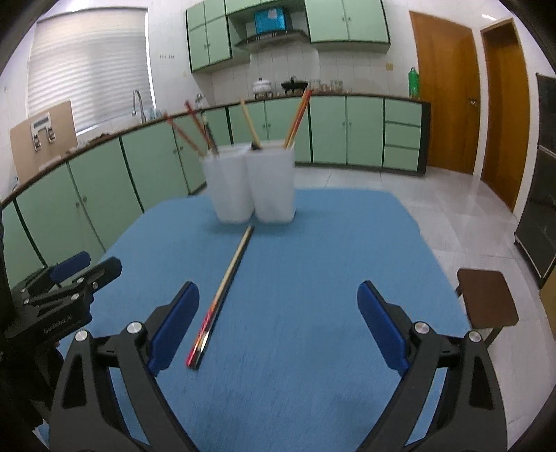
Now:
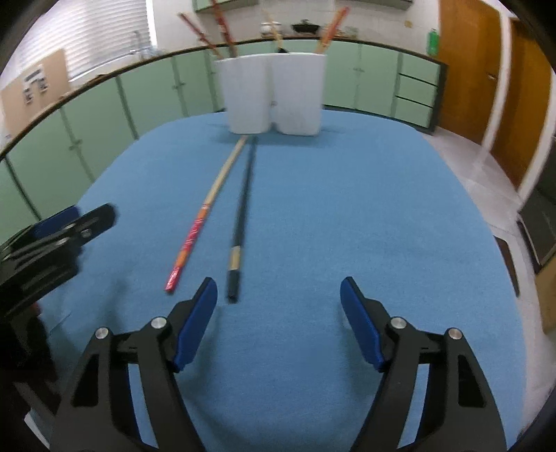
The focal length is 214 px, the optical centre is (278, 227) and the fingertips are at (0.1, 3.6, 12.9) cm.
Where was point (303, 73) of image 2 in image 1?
[275, 169]
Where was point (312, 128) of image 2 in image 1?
[287, 217]
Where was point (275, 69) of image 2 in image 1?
[250, 168]
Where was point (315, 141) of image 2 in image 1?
[293, 225]
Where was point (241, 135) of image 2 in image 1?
[226, 223]
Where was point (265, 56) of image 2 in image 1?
[241, 156]
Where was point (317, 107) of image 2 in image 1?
[291, 196]
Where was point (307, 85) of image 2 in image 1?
[279, 181]
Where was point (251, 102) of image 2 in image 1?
[232, 196]
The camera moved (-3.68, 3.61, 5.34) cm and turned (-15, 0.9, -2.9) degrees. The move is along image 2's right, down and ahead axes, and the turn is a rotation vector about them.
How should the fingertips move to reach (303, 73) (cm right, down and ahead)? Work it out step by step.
In image 1: (275, 169)
Lens distortion: too large to triangulate
Depth by eye ≈ 21.7 cm
Right of the camera ≈ 3.2 cm
Down from the camera ≈ -19.5 cm
Offset = (right, down, depth) - fingertips = (3.2, -19.5, 21.7) - (0.1, 3.6, 12.9) = (3.1, -23.1, 8.8) cm
Is that point where the fingertips would close? no
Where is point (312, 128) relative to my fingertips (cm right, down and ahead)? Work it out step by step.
In image 1: (287, 217)
Lens distortion: too large to triangulate
Depth by eye ≈ 28.6 cm
Right of the camera ≈ 4.9 cm
Down from the camera ≈ -14.5 cm
Offset = (right, down, depth) - fingertips = (4.9, -14.5, 28.6) - (0.1, 3.6, 12.9) = (4.8, -18.1, 15.7) cm
Is that point where the fingertips would close? no
